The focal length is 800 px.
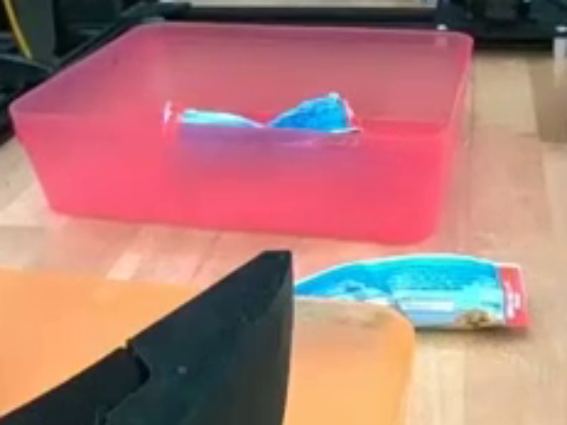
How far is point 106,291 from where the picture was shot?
303mm

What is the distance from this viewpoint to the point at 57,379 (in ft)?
1.085

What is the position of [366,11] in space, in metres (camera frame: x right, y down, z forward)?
(0.089, -0.212, 0.819)

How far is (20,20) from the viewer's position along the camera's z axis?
2206 millimetres

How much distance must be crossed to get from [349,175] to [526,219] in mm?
110

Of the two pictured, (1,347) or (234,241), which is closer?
(1,347)

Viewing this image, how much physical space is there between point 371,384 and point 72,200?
0.267m

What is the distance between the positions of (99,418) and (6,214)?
18.21 inches

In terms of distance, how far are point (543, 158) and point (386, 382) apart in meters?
0.288

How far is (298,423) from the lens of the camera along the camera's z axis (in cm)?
30.5

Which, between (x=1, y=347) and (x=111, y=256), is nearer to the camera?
(x=1, y=347)

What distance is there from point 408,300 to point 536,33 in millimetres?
437

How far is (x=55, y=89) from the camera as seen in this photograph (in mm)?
509

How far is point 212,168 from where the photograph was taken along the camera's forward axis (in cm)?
45.0

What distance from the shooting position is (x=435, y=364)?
34.9cm

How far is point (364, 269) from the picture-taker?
1.219 ft

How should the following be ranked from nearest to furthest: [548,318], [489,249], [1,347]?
[1,347]
[548,318]
[489,249]

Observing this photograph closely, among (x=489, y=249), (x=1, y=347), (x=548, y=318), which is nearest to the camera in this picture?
(x=1, y=347)

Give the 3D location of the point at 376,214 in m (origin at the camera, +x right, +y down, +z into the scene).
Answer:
(0.053, 0.001, 0.441)

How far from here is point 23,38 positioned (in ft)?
7.194

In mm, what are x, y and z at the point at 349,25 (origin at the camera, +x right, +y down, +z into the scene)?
(68, -188, 787)

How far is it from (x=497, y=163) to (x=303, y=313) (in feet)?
0.918
